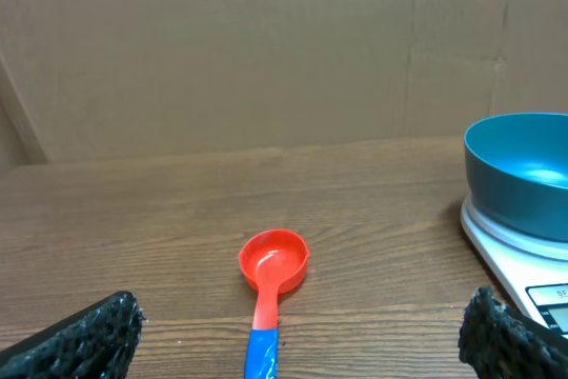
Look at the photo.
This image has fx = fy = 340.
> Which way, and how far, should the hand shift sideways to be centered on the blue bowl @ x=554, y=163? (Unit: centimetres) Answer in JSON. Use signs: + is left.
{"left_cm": -27.3}
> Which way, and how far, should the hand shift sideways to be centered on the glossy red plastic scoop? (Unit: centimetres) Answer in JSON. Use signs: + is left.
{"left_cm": 3.2}
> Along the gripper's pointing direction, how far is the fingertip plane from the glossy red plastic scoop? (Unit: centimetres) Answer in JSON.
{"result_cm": 20.8}
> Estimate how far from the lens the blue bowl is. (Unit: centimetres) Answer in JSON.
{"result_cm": 37.4}
